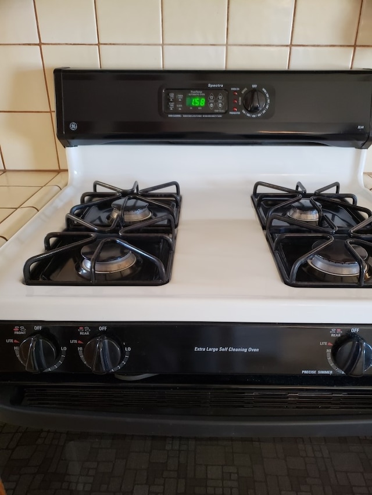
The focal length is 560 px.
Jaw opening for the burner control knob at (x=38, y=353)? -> approximately 2.4 in
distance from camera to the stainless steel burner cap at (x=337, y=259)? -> approximately 36.6 in
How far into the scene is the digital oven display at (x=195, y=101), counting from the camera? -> approximately 48.1 in
